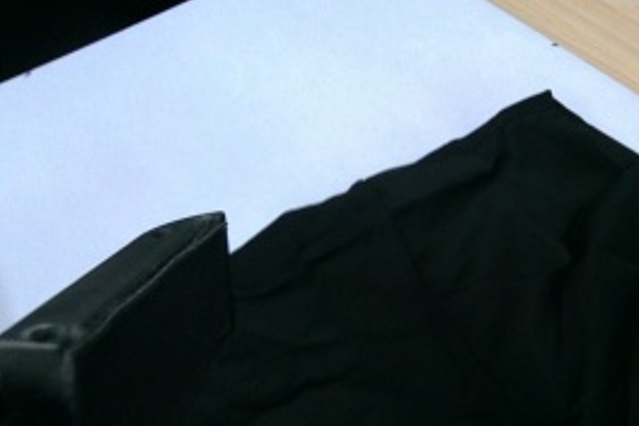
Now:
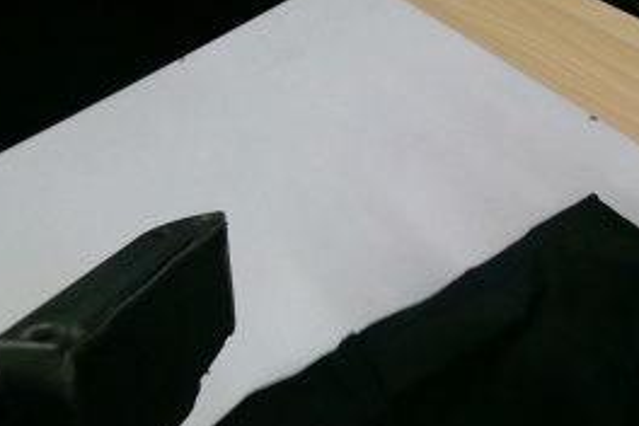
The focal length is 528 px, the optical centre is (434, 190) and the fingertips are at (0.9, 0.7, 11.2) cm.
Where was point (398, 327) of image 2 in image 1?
[396, 175]
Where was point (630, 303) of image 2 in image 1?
[567, 163]
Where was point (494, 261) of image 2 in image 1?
[471, 135]
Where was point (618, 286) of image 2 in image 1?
[559, 151]
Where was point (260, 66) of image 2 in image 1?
out of view
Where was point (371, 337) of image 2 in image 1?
[375, 181]
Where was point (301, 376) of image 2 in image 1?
[322, 202]
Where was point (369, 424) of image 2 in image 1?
[373, 230]
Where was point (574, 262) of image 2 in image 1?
[528, 135]
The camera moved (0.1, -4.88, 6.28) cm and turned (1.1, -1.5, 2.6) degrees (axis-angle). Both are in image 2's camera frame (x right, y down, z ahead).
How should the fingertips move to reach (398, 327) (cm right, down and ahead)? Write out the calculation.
Match in image 1: (396, 175)
Lens distortion: small
With the camera's turn undone = (396, 175) rotated by (-1.1, 1.5, -2.6) degrees = (409, 187)
Parallax in y = 187 - 327 = -140 px
Pixels from centre = 187 - 190 = -3 px
Depth = (focal length * move down - pixels from centre * move ahead) / parallax = (528 * (-4.88) - (-3) * 6.28) / (-140) = (-2576.64 - (-18.84)) / (-140) = -2557.8 / (-140) = 18.3 cm
Right of the camera = (x - centre x) * depth / focal length = (398 - 434) * 18.3 / 528 = -1.2 cm
Down from the camera = (y - centre y) * depth / focal length = (327 - 190) * 18.3 / 528 = 4.7 cm
From the fingertips = (right, down, depth) - fingertips = (-1.2, 4.7, 18.3) - (0.9, 0.7, 11.2) = (-2.1, 4.0, 7.1) cm
Between the fingers? no
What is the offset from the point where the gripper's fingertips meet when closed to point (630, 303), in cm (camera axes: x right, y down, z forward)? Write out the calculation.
Match in image 1: (567, 163)
Lens distortion: small
With the camera's turn undone = (567, 163) rotated by (-1.1, 1.5, -2.6) degrees = (581, 167)
Parallax in y = 167 - 303 = -136 px
Pixels from centre = 167 - 190 = -23 px
Depth = (focal length * move down - pixels from centre * move ahead) / parallax = (528 * (-4.88) - (-23) * 6.28) / (-136) = (-2576.64 - (-144.44)) / (-136) = -2432.2 / (-136) = 17.9 cm
Right of the camera = (x - centre x) * depth / focal length = (630 - 434) * 17.9 / 528 = 6.6 cm
Down from the camera = (y - centre y) * depth / focal length = (303 - 190) * 17.9 / 528 = 3.8 cm
From the fingertips = (right, down, depth) - fingertips = (6.6, 3.8, 17.9) - (0.9, 0.7, 11.2) = (5.7, 3.1, 6.7) cm
Between the fingers? no
